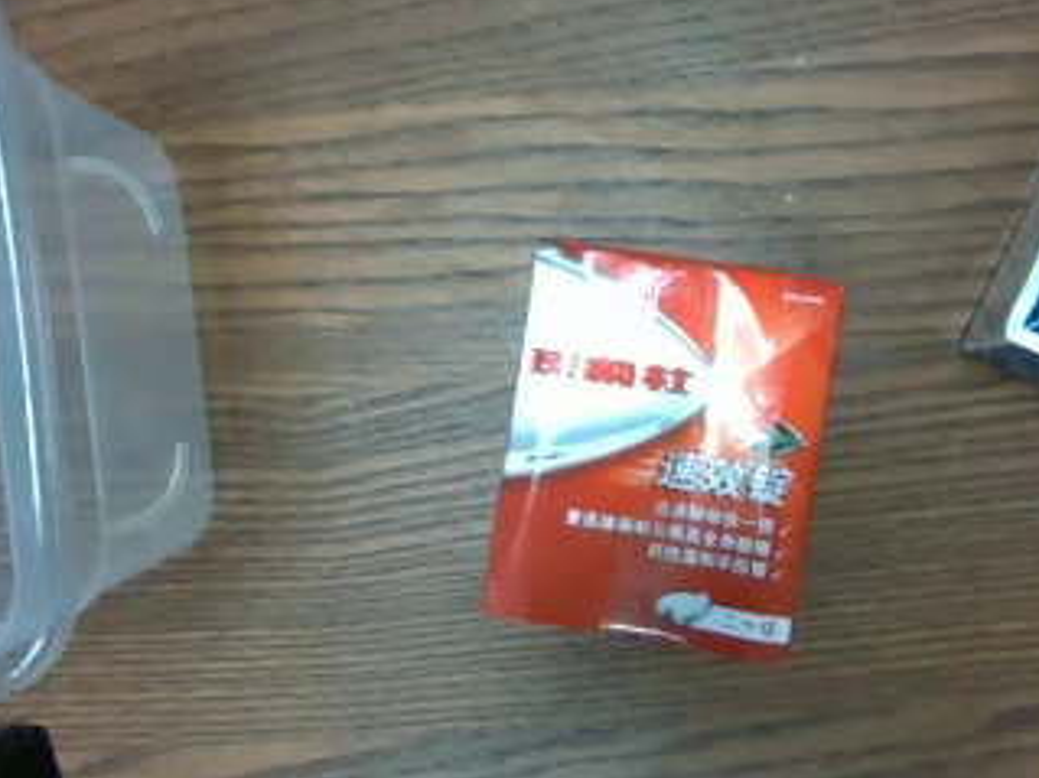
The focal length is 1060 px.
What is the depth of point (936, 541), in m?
0.264
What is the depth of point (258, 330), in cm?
27.9
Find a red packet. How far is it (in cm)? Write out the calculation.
Position in the image: (675, 349)
Edge pixels: (636, 634), (692, 260)
Size in the image = sqrt((692 - 636)^2 + (634 - 260)^2) = 378 px
True size: about 8.5 cm
Distance from the camera = focal length * true size / size in the image = 1060 * 8.5 / 378 = 23.8 cm
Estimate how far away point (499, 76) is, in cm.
27.1
